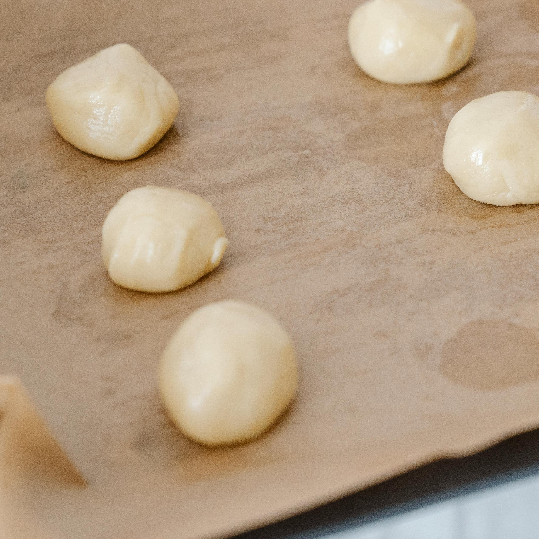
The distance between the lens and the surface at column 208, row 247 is 23.1 inches.
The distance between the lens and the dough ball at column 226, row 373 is 20.6 inches.
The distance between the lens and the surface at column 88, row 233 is 23.7 inches.
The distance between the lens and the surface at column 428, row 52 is 26.1 inches.
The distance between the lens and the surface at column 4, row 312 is 22.4 inches.
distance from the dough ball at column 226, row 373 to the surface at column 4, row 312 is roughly 3.7 inches
